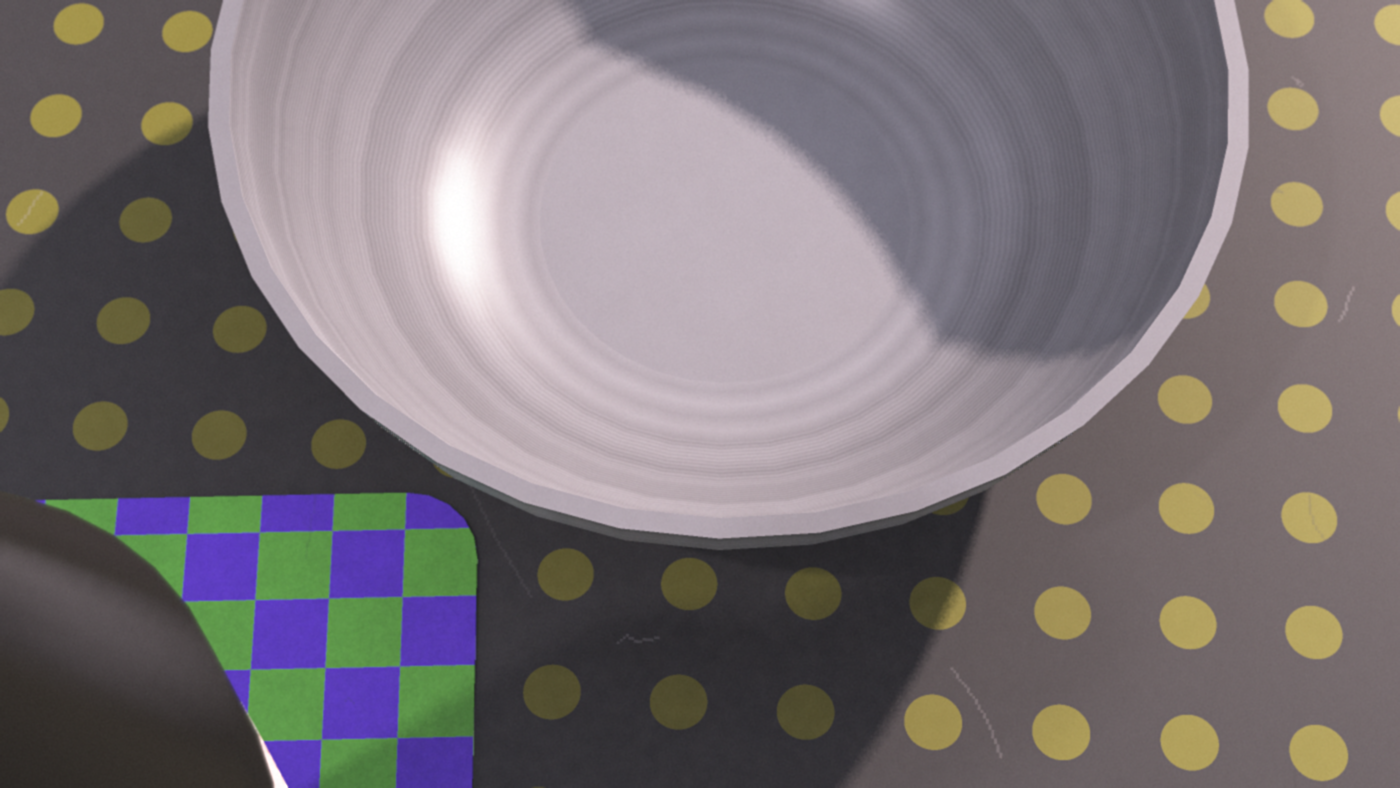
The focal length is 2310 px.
### Could you check if the bowl near (730, 236) is closer to the camera than 40 inches? (Y/N)
Y.

### I want to know how far pixel (410, 294) is from the bowl near (730, 236). Answer in inches.
Just about 2 inches.

### What's the z-distance of pixel (1074, 786) from the camera? Answer in inches.
It's 14 inches away.

### Checking: how far is pixel (410, 294) from my camera right now? Answer in inches.
Around 14 inches.

### At what distance from the camera does pixel (1038, 282) appear? Answer in inches.
The depth is 15 inches.

### Pixel (542, 159) is how far from the camera? Answer in inches.
Roughly 15 inches from the viewpoint.

### Need depth of pixel (779, 352) from the camera. Answer in inches.
Somewhere near 15 inches.

### Camera distance of pixel (238, 20)? Answer in inches.
Roughly 14 inches from the viewpoint.

